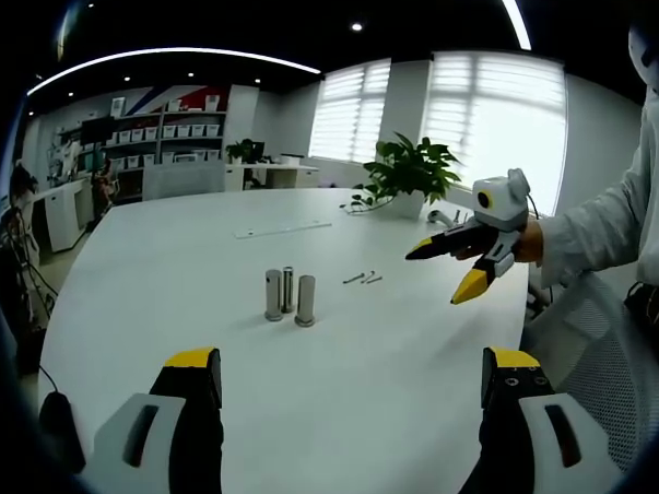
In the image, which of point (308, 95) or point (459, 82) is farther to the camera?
point (308, 95)

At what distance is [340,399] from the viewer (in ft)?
0.60

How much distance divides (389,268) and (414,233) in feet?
1.06

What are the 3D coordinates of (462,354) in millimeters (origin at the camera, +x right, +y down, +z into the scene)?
(171, 141, 240)

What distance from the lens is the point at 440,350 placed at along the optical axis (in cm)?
25.0

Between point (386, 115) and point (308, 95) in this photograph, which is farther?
point (308, 95)

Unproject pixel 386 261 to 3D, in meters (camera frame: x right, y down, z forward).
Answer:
(0.124, 0.032, 0.493)

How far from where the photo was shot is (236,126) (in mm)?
4374

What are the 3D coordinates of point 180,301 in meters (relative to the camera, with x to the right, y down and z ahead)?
(-0.216, 0.076, 0.276)

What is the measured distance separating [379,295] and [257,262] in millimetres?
229

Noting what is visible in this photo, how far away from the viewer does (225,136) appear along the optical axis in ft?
14.13

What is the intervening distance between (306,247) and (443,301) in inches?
12.02

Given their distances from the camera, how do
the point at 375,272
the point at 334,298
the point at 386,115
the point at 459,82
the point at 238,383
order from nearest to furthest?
the point at 238,383
the point at 334,298
the point at 375,272
the point at 459,82
the point at 386,115

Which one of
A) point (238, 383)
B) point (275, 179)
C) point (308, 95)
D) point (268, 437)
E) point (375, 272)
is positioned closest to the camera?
point (268, 437)

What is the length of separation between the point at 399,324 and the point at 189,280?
33.4 centimetres

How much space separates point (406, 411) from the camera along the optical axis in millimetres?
170

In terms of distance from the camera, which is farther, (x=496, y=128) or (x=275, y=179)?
(x=275, y=179)

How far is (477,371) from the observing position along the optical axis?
21.1 cm

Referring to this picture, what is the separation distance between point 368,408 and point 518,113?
2.77m

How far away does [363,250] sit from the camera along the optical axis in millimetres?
534

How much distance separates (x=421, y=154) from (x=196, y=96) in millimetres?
5410

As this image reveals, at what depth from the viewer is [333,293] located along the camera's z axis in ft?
1.17

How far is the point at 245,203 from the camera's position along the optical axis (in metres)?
0.83
